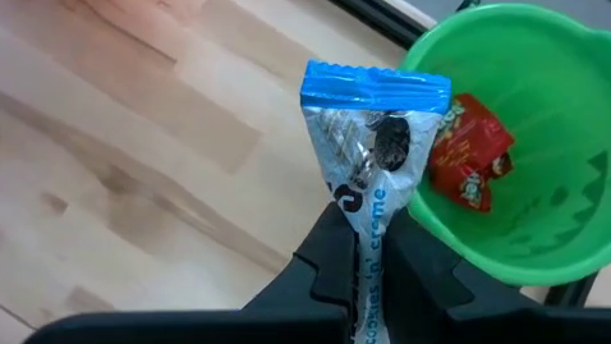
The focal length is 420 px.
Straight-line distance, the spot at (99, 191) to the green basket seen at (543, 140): 13.8 inches.
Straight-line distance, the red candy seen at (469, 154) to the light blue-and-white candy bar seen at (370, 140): 9.8 inches.
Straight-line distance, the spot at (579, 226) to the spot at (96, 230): 13.7 inches.
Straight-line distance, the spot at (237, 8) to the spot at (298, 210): 7.5 inches.
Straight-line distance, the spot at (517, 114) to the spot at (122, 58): 13.1 inches.
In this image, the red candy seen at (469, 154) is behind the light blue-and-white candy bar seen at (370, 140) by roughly 8.8 inches.
